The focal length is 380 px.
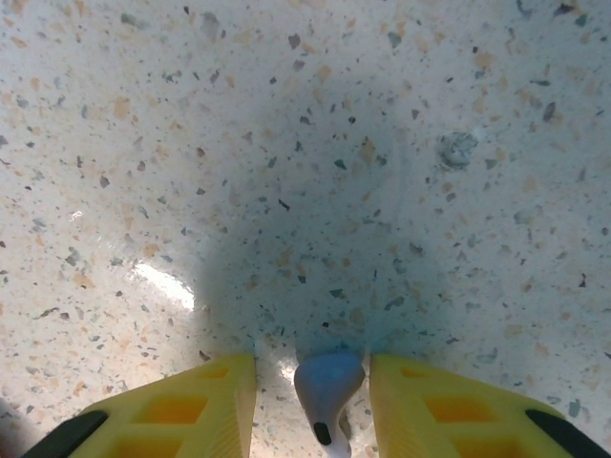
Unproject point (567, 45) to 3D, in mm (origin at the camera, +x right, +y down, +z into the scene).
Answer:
(51, -37, 73)

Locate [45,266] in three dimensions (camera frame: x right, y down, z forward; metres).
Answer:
(-0.063, 0.008, 0.089)

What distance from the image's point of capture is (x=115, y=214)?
0.279ft

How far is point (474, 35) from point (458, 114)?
0.015 metres

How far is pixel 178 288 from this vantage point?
3.51 inches

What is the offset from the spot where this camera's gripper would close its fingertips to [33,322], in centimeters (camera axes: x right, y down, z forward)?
(-7.0, -1.2, 0.0)

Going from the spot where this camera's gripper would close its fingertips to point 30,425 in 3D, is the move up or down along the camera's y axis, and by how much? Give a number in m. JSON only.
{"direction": "down", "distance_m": 0.018}

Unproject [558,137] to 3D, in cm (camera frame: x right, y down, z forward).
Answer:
(5.2, -2.0, 7.7)

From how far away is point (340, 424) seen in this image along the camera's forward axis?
9.7 cm

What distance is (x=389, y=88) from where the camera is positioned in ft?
0.249

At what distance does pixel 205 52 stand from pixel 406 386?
0.077 meters

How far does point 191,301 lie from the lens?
0.090 meters

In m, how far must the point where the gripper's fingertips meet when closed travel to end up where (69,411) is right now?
0.067

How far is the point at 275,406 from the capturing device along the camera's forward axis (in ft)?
0.316

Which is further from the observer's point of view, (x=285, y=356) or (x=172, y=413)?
(x=285, y=356)

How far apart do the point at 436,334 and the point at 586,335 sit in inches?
1.39

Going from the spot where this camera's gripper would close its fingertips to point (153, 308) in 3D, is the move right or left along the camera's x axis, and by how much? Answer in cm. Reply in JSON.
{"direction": "left", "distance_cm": 3.9}

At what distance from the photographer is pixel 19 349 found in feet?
0.313

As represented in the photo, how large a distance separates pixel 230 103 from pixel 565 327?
9.2 cm

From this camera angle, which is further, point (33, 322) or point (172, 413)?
point (33, 322)

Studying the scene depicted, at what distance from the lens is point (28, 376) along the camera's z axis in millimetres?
97

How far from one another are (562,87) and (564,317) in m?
0.052

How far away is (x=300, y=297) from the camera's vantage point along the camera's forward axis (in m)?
0.088

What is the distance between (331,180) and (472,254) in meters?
0.036
